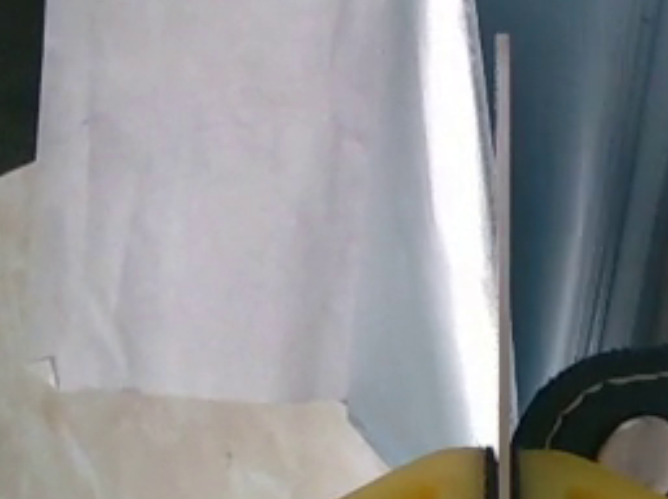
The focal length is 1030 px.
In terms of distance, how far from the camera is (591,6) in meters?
0.12

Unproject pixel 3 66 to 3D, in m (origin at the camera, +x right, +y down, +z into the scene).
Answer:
(-0.055, -0.031, 0.180)

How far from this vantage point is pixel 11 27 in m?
0.18

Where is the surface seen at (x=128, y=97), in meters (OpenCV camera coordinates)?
(-0.031, -0.024, 0.164)

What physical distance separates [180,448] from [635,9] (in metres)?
0.18

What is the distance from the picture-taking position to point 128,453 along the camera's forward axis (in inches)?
11.16

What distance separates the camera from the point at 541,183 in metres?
0.12

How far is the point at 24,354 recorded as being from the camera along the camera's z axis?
326 millimetres

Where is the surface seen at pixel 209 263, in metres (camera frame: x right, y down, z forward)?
(-0.019, 0.002, 0.167)

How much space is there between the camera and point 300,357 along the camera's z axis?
16.4 centimetres

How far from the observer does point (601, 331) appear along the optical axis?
125 millimetres

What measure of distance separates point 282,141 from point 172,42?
0.02 meters

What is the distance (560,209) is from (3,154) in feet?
0.34

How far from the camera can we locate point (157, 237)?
169 mm

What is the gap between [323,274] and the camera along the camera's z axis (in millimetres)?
158
